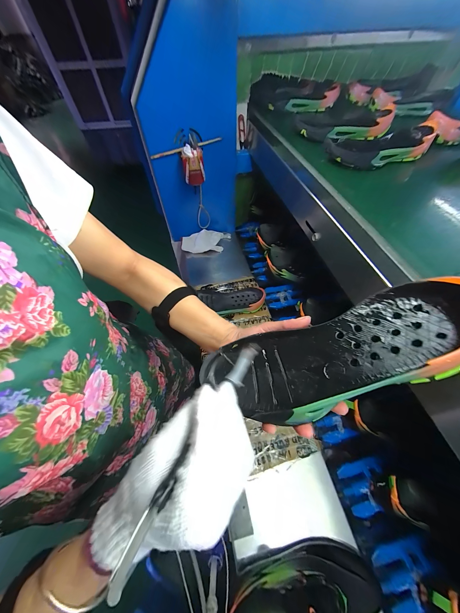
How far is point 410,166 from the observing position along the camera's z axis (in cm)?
51.6

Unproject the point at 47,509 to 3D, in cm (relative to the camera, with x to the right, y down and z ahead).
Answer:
(-20.0, 22.3, 23.4)

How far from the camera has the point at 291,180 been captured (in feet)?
1.61

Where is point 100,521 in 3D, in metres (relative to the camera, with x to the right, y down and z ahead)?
(-0.106, 0.176, 0.175)

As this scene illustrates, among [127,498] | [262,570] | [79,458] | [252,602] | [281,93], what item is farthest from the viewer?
[281,93]

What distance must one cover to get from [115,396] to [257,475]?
417mm

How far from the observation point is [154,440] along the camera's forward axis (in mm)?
183

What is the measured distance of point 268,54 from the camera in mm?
582

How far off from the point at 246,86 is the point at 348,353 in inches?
30.93

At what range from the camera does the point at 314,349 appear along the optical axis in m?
0.24

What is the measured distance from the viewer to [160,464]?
16.9 centimetres

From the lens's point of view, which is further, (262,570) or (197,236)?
(197,236)

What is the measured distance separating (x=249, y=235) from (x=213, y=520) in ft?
3.27

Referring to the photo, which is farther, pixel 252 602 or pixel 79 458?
pixel 252 602

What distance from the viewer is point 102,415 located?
21.1cm

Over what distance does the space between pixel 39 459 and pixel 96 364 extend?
0.252 ft

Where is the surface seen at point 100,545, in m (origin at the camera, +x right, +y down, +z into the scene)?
(-0.100, 0.185, 0.166)

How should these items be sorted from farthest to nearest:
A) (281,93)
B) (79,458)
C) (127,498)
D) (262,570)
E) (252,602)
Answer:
(281,93) > (262,570) > (252,602) > (79,458) > (127,498)

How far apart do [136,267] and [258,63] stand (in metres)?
0.70

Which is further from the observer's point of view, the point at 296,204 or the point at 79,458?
the point at 296,204

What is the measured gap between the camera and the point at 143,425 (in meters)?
0.34

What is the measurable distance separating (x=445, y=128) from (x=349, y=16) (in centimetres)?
38.0

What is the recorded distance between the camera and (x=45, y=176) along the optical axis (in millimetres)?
203
